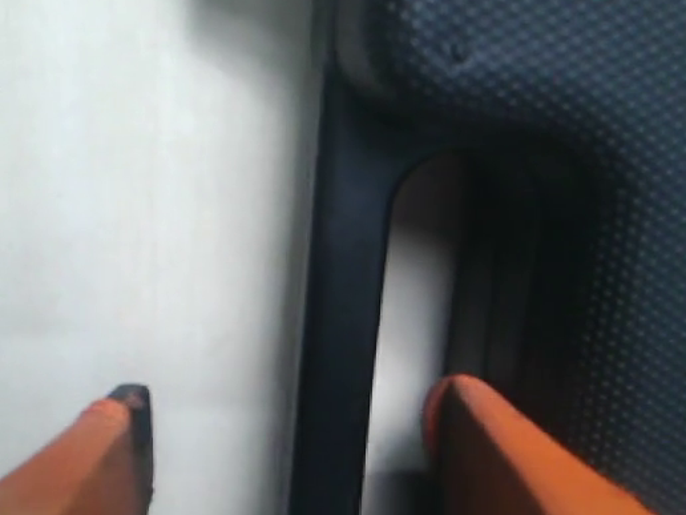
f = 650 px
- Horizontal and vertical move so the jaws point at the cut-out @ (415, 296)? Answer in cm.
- 2.6 cm to the right, then 1.1 cm up
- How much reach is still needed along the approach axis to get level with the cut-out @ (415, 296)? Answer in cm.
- roughly 3.6 cm
